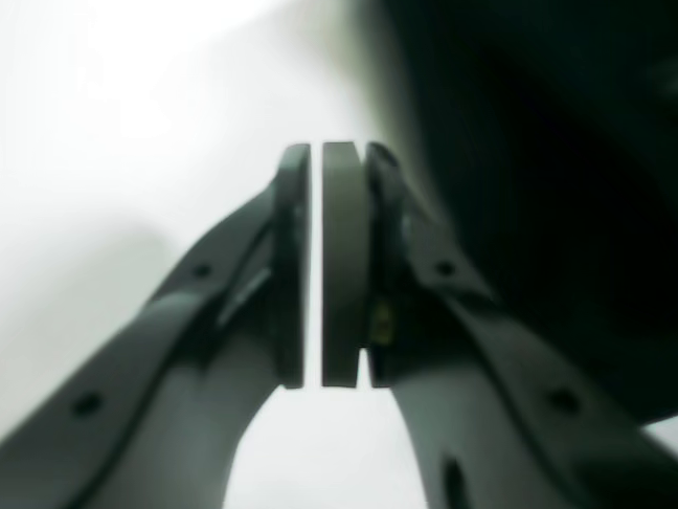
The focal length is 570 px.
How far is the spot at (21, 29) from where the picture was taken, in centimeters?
Roughly 19.2 cm

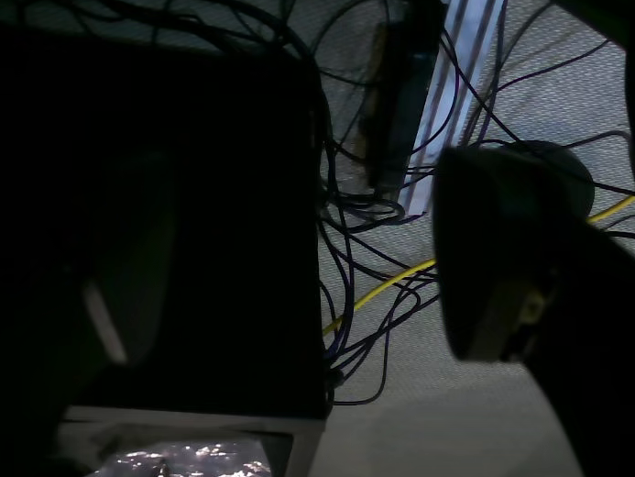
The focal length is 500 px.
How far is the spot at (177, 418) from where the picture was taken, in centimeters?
Roughly 25.8 cm

